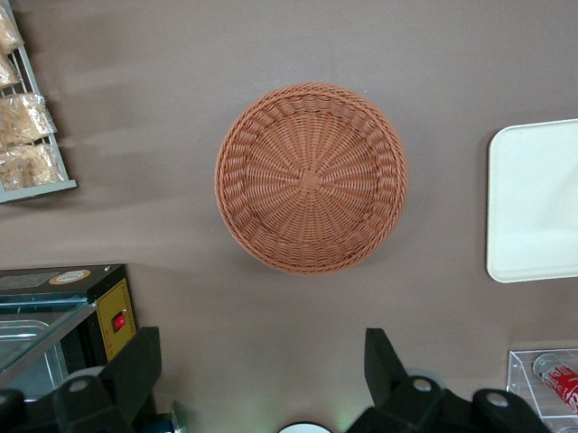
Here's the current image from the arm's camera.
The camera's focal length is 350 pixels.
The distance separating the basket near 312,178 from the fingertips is 17 inches.
